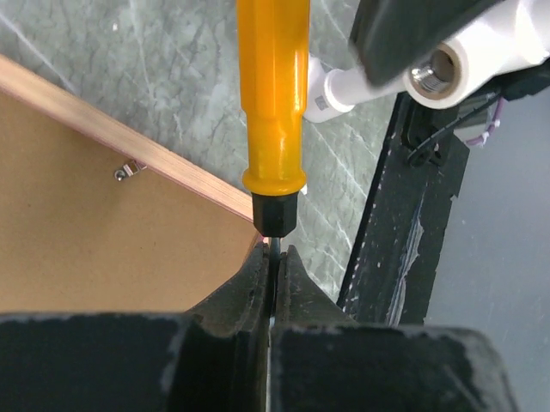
Q: In this picture, how far from the camera is point column 324, row 223? (Unit: centimetres)
A: Approximately 33.4 cm.
Q: What's the camera depth reading for point column 481, row 74? (Unit: centimetres)
A: Approximately 17.0 cm.
Q: I'm wondering how far point column 371, row 184 is from the orange-handled screwdriver at pixel column 274, row 103. (Unit: centimetres)
A: Approximately 29.8 cm.
Q: Measure the straight-line distance from point column 79, row 65 to the small metal clips at pixel column 130, row 170. (Unit: centimetres)
A: Approximately 7.3 cm.
